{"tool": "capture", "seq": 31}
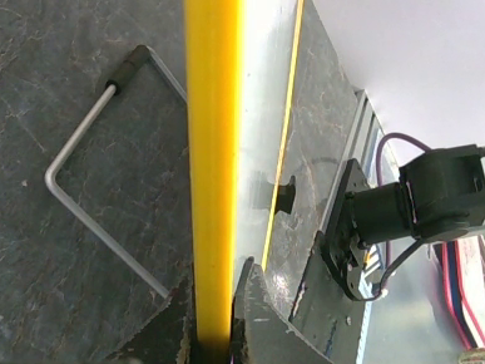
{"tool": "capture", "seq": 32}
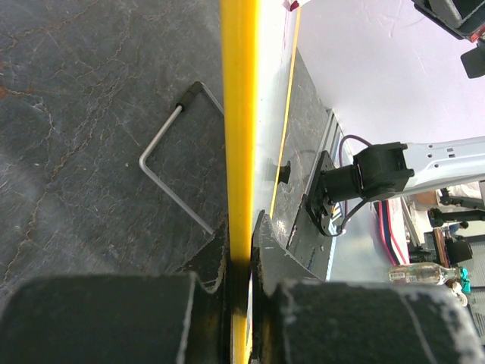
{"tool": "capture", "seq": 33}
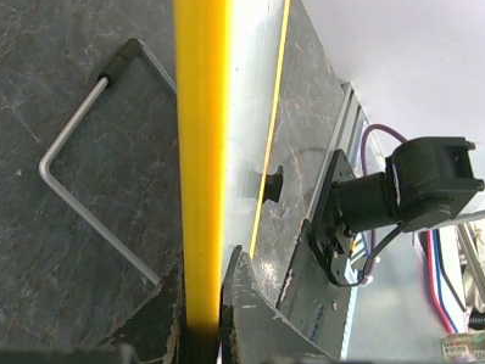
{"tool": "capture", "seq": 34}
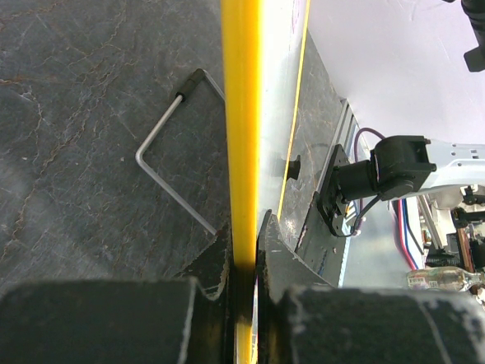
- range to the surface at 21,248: 17.3 centimeters
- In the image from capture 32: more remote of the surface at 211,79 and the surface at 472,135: The surface at 472,135
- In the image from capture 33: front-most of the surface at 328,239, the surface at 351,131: The surface at 328,239
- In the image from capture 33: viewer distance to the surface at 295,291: 44.2 centimeters
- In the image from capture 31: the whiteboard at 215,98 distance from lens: 6.0 centimeters
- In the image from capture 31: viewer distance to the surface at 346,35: 76.1 centimeters
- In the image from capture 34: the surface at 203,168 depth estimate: 30.5 centimeters
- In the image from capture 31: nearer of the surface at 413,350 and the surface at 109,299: The surface at 109,299
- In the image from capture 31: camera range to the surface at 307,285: 44.9 centimeters
